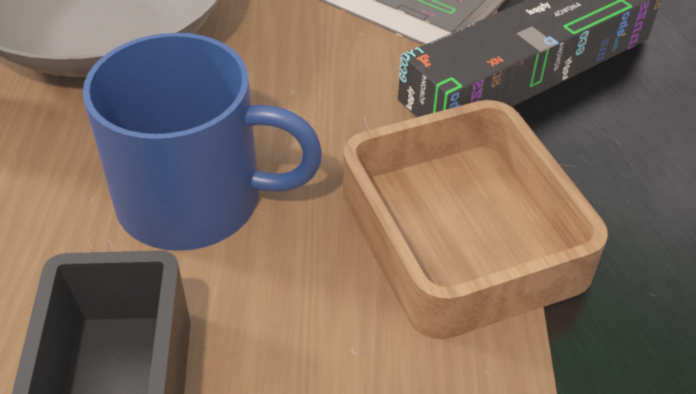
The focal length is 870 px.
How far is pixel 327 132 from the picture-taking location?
51.7cm

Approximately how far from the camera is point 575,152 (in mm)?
510

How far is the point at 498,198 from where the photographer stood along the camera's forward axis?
0.478 m

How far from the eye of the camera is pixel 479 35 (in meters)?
0.523

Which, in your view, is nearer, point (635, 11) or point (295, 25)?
point (635, 11)

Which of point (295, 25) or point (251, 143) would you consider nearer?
point (251, 143)

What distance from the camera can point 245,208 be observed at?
46.1 centimetres

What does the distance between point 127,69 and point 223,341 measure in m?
0.149

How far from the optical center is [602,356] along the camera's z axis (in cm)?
41.5

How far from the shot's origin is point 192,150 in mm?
405

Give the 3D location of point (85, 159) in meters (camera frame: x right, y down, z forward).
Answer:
(-0.151, -0.022, 0.499)

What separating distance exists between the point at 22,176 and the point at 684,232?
0.368 m

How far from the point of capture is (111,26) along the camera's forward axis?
578 mm

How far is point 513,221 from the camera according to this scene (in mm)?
467

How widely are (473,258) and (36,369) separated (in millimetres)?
218

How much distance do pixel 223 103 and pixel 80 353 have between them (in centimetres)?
15.1

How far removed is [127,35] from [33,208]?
15.3cm

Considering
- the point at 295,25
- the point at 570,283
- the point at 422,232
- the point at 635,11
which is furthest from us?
the point at 295,25

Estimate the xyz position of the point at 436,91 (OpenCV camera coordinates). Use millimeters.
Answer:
(50, -60, 495)

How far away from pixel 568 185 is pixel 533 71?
0.348 feet

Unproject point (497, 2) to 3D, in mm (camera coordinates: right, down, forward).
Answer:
(105, -135, 604)

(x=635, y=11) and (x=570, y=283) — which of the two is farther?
(x=635, y=11)

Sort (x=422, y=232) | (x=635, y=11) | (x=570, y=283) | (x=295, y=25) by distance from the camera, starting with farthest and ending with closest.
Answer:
1. (x=295, y=25)
2. (x=635, y=11)
3. (x=422, y=232)
4. (x=570, y=283)
